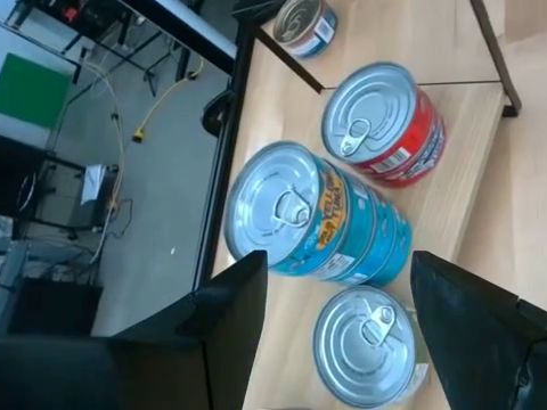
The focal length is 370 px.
Tell me how far it is between the surface at (274,68) and the surface at (54,165). In cm, please. Number only.
366.5
Please tell me the depth of the surface at (260,280) as seen from the camera. In cm, please. Number only.
9.5
Find the depth of the surface at (106,238). In cm, please. Number only.
271.1
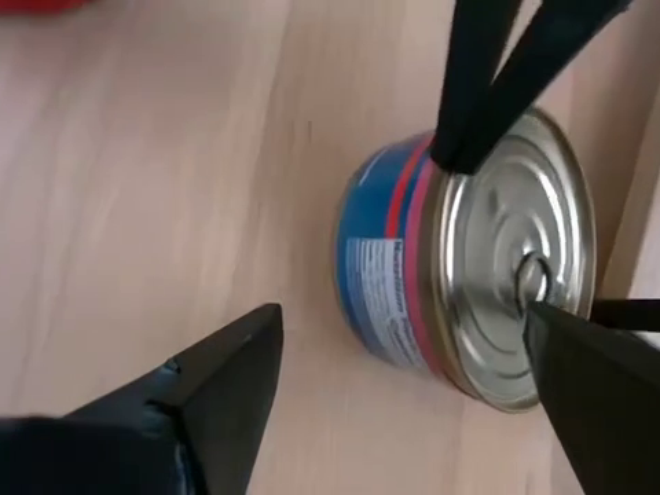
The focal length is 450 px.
Tell me how far it is between the surface at (297,151) and the surface at (57,407). In cm, please. Number only.
11.8
Please tell me the depth of the surface at (297,151) as seen from the camera. In cm, please. Number only.
17.7
Find the depth of the surface at (308,149). In cm, please. Number only.
17.9
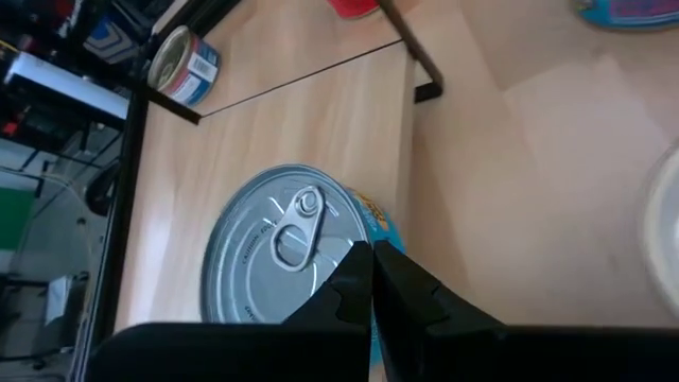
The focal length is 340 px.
Tell me how far it is between the surface at (518,215) and the surface at (136,191). In cm, please. Number only.
44.0
Please tell me the depth of the surface at (24,325) as seen from the camera. In cm, please. Number only.
258.9
Find the depth of the surface at (58,116). In cm, please. Number only.
329.2
